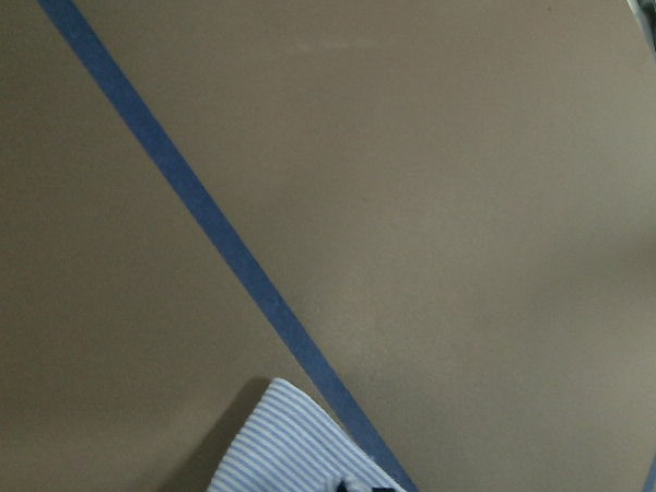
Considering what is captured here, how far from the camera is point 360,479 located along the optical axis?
7.69 inches

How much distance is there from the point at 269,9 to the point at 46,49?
9.1 cm

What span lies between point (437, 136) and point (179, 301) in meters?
0.157

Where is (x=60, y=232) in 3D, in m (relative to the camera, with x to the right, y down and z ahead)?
(-0.084, -0.004, 0.160)

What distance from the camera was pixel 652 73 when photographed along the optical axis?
415 millimetres

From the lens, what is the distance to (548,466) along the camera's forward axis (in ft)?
0.885

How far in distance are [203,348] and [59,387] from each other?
0.150 feet

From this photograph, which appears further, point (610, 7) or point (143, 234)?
point (610, 7)

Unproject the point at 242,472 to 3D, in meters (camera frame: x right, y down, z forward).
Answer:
(-0.030, 0.079, 0.177)

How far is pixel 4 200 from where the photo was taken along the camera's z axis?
0.153 m

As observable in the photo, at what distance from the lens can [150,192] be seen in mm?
177

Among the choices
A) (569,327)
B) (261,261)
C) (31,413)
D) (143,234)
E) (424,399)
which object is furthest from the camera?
(569,327)

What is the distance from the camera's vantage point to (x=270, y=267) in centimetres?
19.8

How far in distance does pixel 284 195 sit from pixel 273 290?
0.039 metres

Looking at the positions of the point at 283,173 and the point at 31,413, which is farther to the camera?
the point at 283,173

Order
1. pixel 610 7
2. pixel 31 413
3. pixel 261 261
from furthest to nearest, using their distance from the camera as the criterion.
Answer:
1. pixel 610 7
2. pixel 261 261
3. pixel 31 413

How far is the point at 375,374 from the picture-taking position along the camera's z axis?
0.217 metres

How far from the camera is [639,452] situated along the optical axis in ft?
1.052

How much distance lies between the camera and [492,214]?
0.906ft

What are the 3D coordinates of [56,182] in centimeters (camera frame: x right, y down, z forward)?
(-8.6, -2.0, 16.1)

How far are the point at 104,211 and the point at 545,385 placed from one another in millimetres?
239

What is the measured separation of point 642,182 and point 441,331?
0.799ft

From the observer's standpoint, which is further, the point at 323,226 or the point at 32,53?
the point at 323,226
